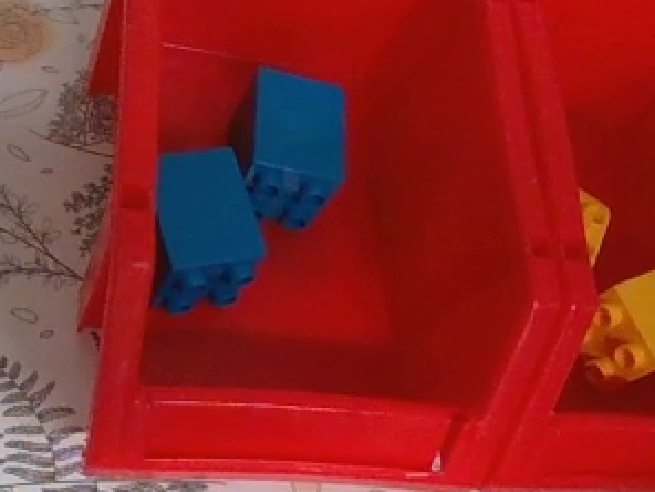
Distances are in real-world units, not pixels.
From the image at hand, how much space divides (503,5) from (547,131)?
46 millimetres

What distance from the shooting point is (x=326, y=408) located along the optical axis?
23.9 centimetres

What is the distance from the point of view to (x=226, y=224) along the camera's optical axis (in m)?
0.266

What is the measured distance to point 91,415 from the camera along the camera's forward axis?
21.5 cm

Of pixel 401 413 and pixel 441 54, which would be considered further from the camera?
pixel 441 54

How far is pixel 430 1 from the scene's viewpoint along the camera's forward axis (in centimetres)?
31.3

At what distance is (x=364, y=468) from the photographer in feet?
0.822

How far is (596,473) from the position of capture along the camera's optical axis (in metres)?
0.278

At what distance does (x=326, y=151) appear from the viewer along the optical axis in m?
0.293

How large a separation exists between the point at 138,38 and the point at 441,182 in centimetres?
11.2

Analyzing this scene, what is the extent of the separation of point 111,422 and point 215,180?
0.088 metres

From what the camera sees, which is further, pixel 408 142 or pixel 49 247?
pixel 408 142

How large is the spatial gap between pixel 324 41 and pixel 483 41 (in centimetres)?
7.1

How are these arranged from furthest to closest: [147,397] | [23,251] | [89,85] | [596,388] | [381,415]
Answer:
[596,388], [89,85], [23,251], [381,415], [147,397]

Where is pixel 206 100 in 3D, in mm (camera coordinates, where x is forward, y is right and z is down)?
(324, -45, -53)

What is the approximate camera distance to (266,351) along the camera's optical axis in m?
0.287

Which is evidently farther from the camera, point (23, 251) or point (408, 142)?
point (408, 142)

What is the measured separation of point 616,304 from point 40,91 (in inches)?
8.42

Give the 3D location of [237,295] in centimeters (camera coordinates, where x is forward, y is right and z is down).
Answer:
(28.3, -3.0, 1.6)

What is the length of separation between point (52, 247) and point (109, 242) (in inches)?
3.06

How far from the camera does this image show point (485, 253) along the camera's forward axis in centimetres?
26.4

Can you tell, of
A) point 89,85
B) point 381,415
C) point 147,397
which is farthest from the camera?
point 89,85

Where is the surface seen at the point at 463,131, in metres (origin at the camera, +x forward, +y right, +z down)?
(0.284, 0.041, -0.034)
